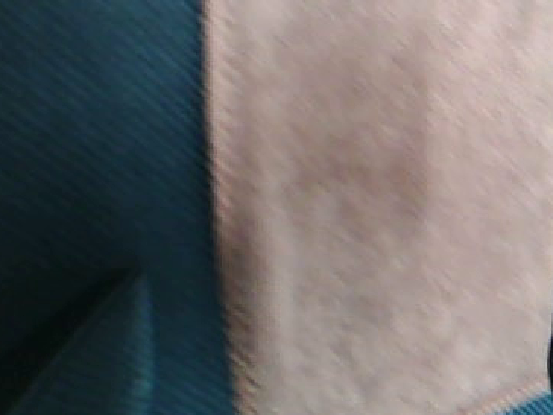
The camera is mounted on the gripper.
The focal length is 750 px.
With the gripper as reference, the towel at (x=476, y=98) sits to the right.
